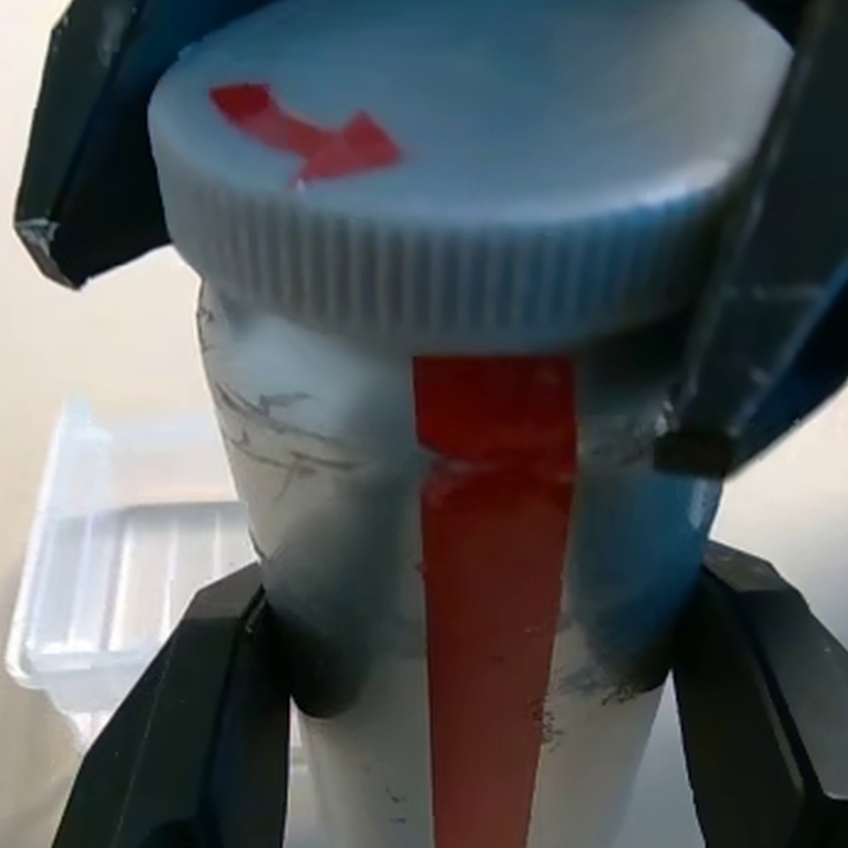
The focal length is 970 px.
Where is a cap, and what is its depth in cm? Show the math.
Location: (446, 153)
Endpoints: (156, 153), (750, 153)
Apparent size = 750 − 156 = 594 px
Actual size ≈ 4.2 cm
Depth = focal length × actual size ÷ apparent size = 970 × 4.2 ÷ 594 = 6.9 cm
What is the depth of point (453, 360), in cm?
6.9
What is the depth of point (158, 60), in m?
0.088
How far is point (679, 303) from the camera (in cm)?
6.7
